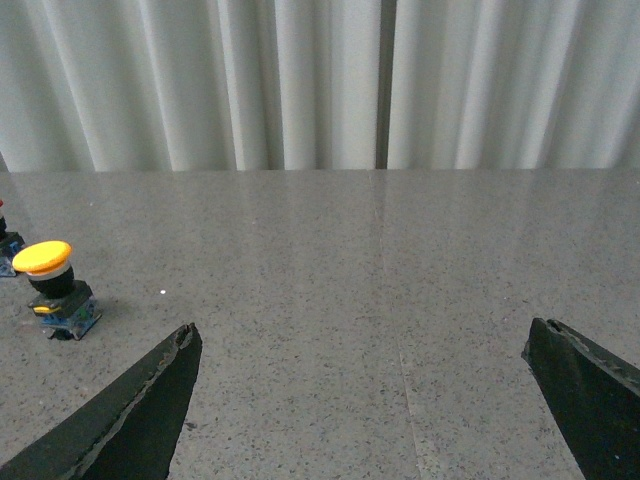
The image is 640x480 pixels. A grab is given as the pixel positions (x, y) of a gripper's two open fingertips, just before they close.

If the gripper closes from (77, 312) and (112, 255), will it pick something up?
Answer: No

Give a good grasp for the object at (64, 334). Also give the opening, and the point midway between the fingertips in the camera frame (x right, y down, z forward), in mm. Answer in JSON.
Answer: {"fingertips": [[10, 301], [96, 272]], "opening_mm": 60, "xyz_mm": [-210, 33, 313]}

